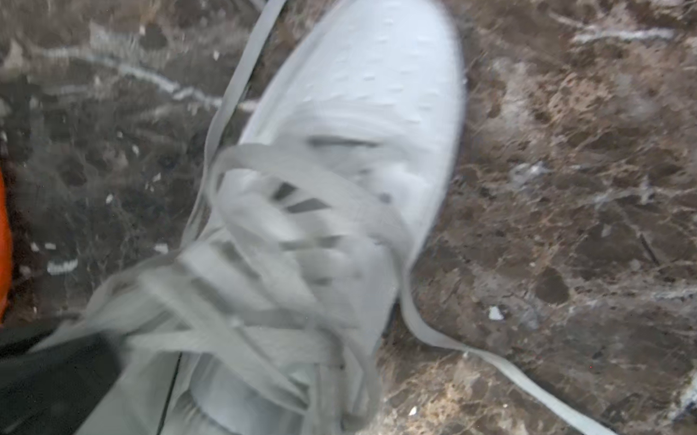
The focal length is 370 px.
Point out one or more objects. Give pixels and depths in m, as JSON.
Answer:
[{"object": "shoe", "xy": [373, 81], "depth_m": 0.144}]

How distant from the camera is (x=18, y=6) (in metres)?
0.22

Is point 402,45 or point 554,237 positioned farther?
point 554,237

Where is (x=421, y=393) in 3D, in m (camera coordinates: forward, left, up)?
(0.179, -0.037, -0.083)

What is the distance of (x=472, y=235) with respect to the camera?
7.57 inches

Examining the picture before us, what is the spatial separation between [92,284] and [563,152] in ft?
0.84

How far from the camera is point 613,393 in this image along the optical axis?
17.8 centimetres

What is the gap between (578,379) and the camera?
0.588ft

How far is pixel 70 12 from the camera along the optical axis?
0.716ft

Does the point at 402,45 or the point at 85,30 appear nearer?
the point at 402,45

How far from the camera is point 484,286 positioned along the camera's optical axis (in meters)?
0.19

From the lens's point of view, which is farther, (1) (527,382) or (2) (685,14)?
(2) (685,14)

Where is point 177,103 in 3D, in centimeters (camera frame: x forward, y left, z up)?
(20.7, 9.6, 5.8)

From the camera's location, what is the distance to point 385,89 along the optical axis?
0.14 meters

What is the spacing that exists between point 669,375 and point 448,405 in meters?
0.11

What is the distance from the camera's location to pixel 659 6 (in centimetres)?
21.1

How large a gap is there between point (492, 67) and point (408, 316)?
0.13 meters

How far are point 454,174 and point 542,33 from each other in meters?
0.08
